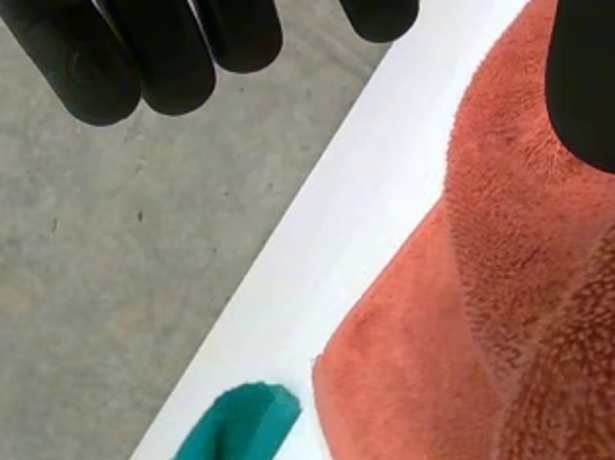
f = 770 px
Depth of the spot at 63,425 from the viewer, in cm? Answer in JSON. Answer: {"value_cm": 63}
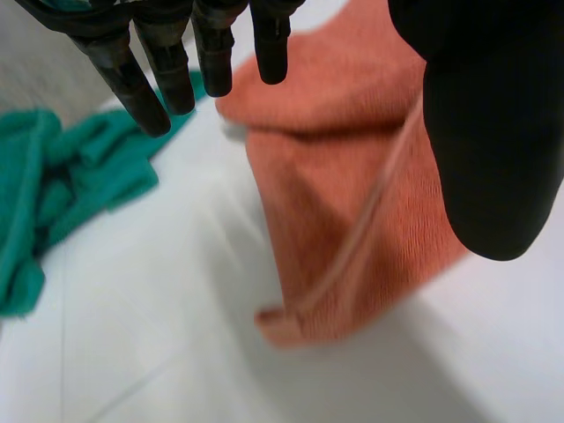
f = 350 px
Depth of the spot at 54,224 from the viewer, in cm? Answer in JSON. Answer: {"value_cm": 37}
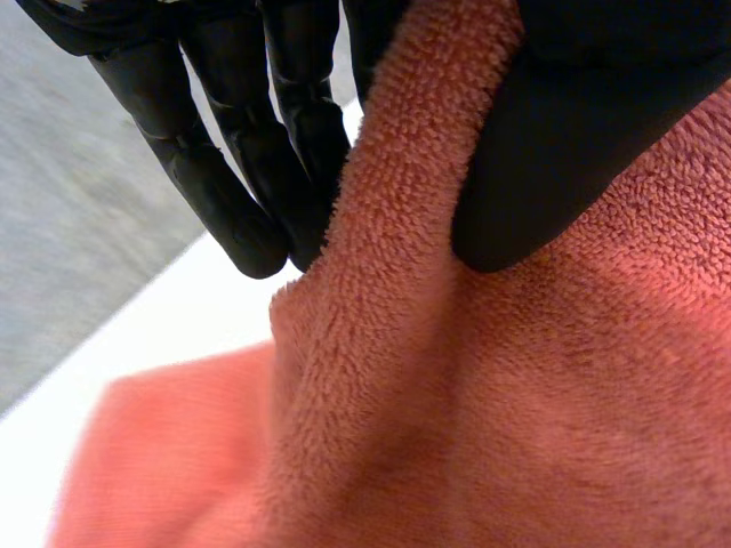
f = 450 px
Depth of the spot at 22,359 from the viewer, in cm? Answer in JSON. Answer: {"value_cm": 46}
